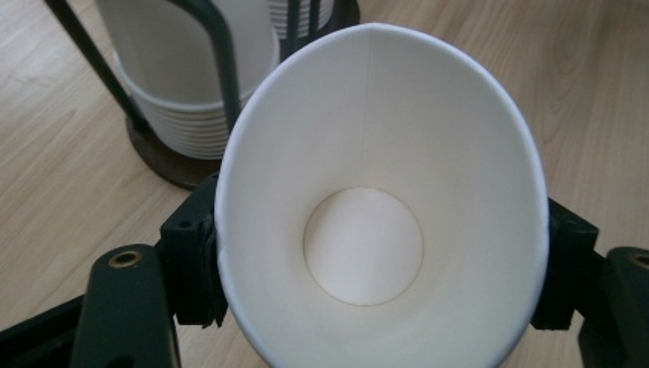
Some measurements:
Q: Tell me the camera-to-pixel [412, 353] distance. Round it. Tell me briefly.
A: Depth: 8 cm.
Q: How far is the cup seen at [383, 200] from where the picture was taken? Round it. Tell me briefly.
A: That's 14 cm.
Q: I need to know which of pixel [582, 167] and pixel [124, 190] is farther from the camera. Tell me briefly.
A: Pixel [582, 167] is deeper.
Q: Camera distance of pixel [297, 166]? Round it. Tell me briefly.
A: Roughly 10 cm.
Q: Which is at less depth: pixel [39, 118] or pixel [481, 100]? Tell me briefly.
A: Pretty sure it's pixel [481, 100].
